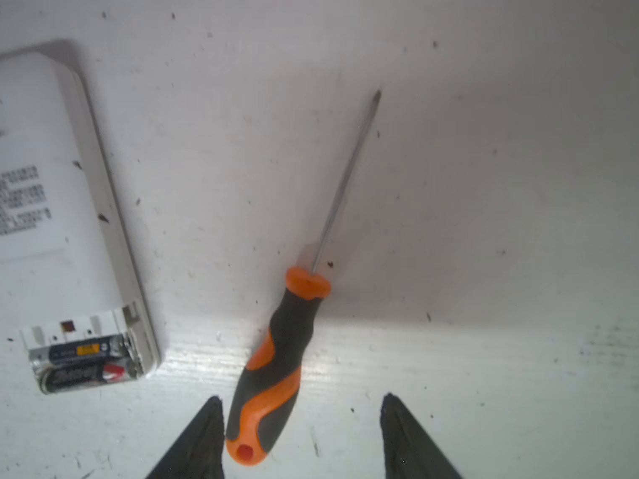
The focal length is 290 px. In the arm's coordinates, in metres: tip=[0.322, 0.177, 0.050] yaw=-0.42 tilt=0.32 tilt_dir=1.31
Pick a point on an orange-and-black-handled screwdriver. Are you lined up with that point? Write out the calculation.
Orange-and-black-handled screwdriver: pixel (273, 380)
Spot straight below the gripper: (304, 373)
Gap right in the image ≈ -0.012 m
Gap up in the image ≈ 0.000 m
Image right, in the arm's axes = (cos(yaw), sin(yaw)) = (cos(-0.42), sin(-0.42)) = (0.913, -0.408)
Image up, in the arm's axes = (-sin(yaw), cos(yaw)) = (0.408, 0.913)
Move = gap right × image right + gap up × image up = -0.012 × (0.913, -0.408) + 0.000 × (0.408, 0.913) = (-0.011, 0.005) m
New position = tip + move = (0.322, 0.177) + (-0.011, 0.005) = (0.311, 0.182) m
Length of the move = √((-0.011)² + 0.005²) = 0.012 m
Lined up (within 0.02 m)? 0.012 < 0.02, so yes
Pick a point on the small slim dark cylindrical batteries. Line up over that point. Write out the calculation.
Small slim dark cylindrical batteries: pixel (85, 365)
Spot straight below the gripper: (304, 373)
Gap right in the image ≈ -0.096 m
Gap up in the image ≈ -0.001 m
Image right, in the arm's axes = (cos(yaw), sin(yaw)) = (cos(-0.42), sin(-0.42)) = (0.913, -0.408)
Image up, in the arm's axes = (-sin(yaw), cos(yaw)) = (0.408, 0.913)
Move = gap right × image right + gap up × image up = -0.096 × (0.913, -0.408) + (-0.001) × (0.408, 0.913) = (-0.088, 0.038) m
New position = tip + move = (0.322, 0.177) + (-0.088, 0.038) = (0.234, 0.215) m
Length of the move = √((-0.088)² + 0.038²) = 0.096 m
Already lined up (within 0.02 m)? 0.096 ≥ 0.02, so no
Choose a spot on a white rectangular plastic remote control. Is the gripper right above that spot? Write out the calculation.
White rectangular plastic remote control: pixel (32, 197)
Spot straight below the gripper: (304, 373)
Gap right in the image ≈ -0.101 m
Gap up in the image ≈ 0.066 m
Image right, in the arm's axes = (cos(yaw), sin(yaw)) = (cos(-0.42), sin(-0.42)) = (0.913, -0.408)
Image up, in the arm's axes = (-sin(yaw), cos(yaw)) = (0.408, 0.913)
Move = gap right × image right + gap up × image up = -0.101 × (0.913, -0.408) + 0.066 × (0.408, 0.913) = (-0.065, 0.101) m
New position = tip + move = (0.322, 0.177) + (-0.065, 0.101) = (0.257, 0.278) m
Length of the move = √((-0.065)² + 0.101²) = 0.120 m
Lined up (within 0.02 m)? 0.120 ≥ 0.02, so no
